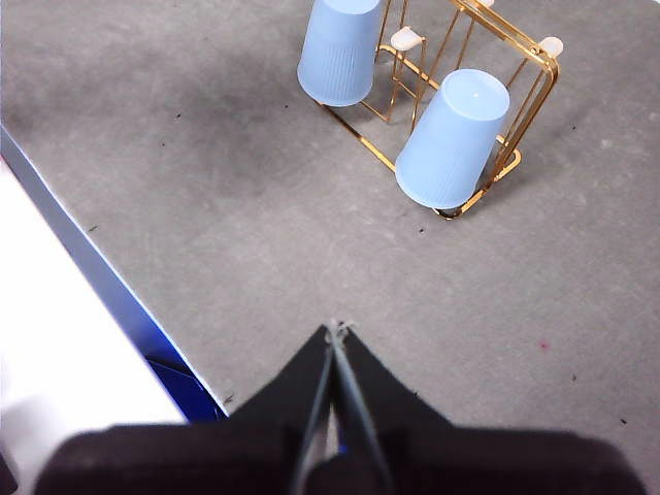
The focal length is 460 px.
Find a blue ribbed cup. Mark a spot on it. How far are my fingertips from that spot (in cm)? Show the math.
Where the fingertips would meet: at (341, 357), depth: about 12.3 cm
Blue ribbed cup: at (335, 67), depth: about 44.5 cm
Ahead = object depth - fingertip depth = 44.5 - 12.3 = 32.2 cm
Right of the fingertips: about -0.3 cm
Down from the fingertips: about -20.0 cm
Straight-line distance = sqrt(ahead^2 + right^2 + down^2) = sqrt(32.2^2 + (-0.3)^2 + (-20.0)^2) = 37.9 cm
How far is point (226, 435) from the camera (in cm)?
5.6
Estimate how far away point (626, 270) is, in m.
0.475
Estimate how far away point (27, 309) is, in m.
0.421
